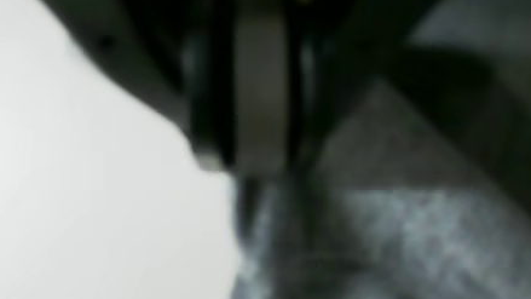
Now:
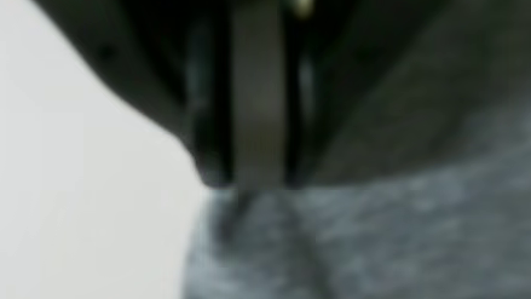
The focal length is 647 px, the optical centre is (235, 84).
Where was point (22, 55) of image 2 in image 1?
[189, 182]
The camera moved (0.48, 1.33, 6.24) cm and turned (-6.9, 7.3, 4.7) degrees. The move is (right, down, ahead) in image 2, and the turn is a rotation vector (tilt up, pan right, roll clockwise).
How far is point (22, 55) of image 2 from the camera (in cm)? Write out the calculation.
Same point in image 1: (189, 182)
Lens distortion: small
With the camera's turn undone = (189, 182) rotated by (6.9, -7.3, -4.7) degrees = (111, 111)
Parallax in x = 111 - 22 = 89 px
Pixels from centre = 111 - 235 = -124 px
Depth = (focal length · move right - pixels from centre · move ahead) / parallax = (647 · 0.48 - (-124) · 6.24) / 89 = (310.56 - (-773.76)) / 89 = 1084.32 / 89 = 12.2 cm
